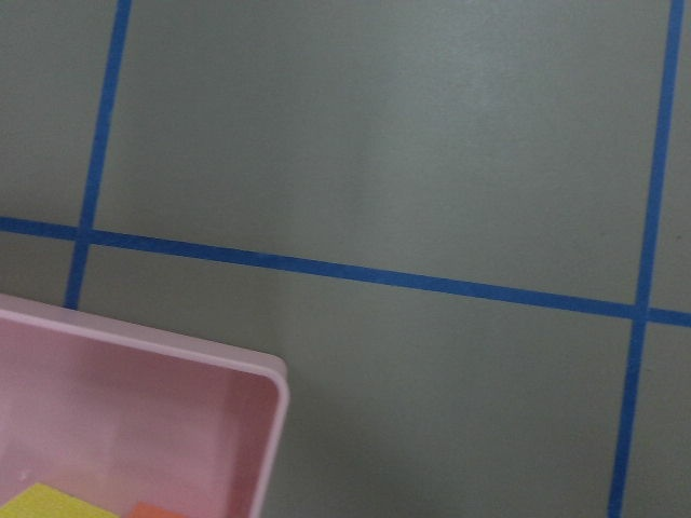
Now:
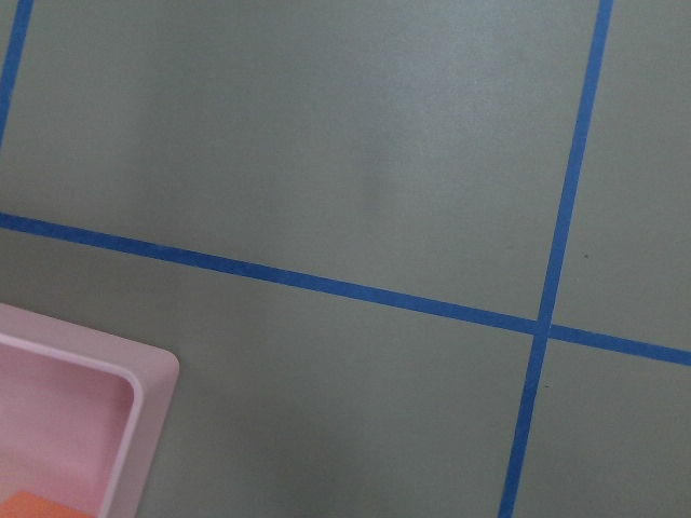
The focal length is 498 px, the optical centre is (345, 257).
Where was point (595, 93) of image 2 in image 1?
[674, 77]
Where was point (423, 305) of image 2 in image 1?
[520, 297]
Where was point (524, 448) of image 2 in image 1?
[631, 433]
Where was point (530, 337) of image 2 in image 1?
[629, 321]
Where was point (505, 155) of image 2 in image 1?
[591, 144]
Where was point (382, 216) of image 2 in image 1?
[474, 211]
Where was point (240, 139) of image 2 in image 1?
[330, 145]
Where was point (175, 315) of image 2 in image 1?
[278, 320]
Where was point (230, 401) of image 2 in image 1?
[337, 402]
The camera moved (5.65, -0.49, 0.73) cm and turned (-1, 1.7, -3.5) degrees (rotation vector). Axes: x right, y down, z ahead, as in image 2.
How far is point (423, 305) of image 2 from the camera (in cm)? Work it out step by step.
Match in image 1: (520, 297)
Lens distortion: small
Without the rotation = (520, 297) rotated by (1, -1.7, 3.5) degrees = (501, 298)
Shift in x = 501 - 423 = 78 px
Pixels from centre = 501 - 345 = 156 px
Depth = (focal length · move right - pixels from centre · move ahead) / shift = (498 · 5.65 - 156 · 0.73) / 78 = (2813.7 - 113.88) / 78 = 2699.82 / 78 = 34.6 cm
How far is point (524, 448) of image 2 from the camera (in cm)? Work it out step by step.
Match in image 1: (631, 433)
Lens distortion: small
Without the rotation = (631, 433) rotated by (1, -1.7, 3.5) degrees = (599, 437)
Shift in x = 599 - 524 = 75 px
Pixels from centre = 599 - 345 = 254 px
Depth = (focal length · move right - pixels from centre · move ahead) / shift = (498 · 5.65 - 254 · 0.73) / 75 = (2813.7 - 185.42) / 75 = 2628.28 / 75 = 35.0 cm
